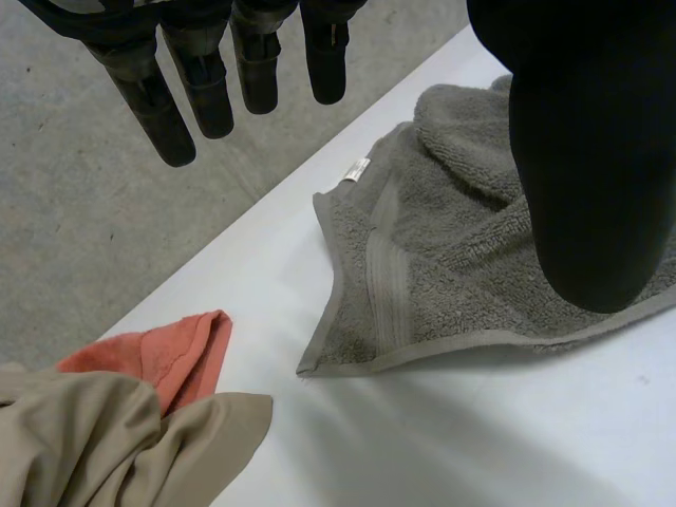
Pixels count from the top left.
Measured from the camera, the point at (292, 143) is 72.2 cm away.
The point at (284, 410) has a depth from the camera of 27.4 cm.
The distance separating the point at (60, 284) and the point at (544, 414) is roughly 61.8 cm.
